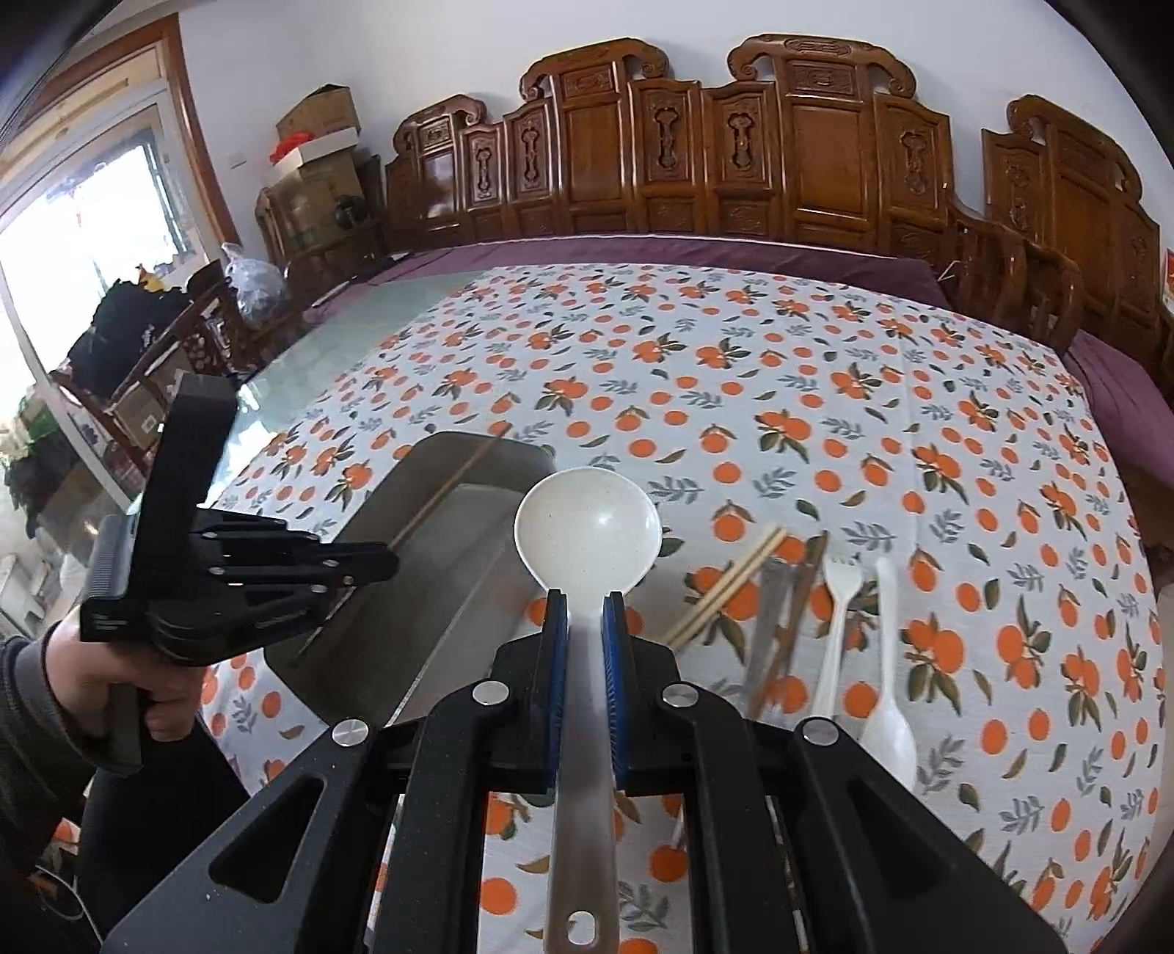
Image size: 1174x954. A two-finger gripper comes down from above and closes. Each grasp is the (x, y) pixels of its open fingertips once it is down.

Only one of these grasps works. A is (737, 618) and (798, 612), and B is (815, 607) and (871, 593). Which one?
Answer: B

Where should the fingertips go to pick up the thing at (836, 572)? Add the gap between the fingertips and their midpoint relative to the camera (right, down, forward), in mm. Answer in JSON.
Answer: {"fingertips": [[795, 597], [885, 597]], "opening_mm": 58, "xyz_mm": [149, 59, 227]}

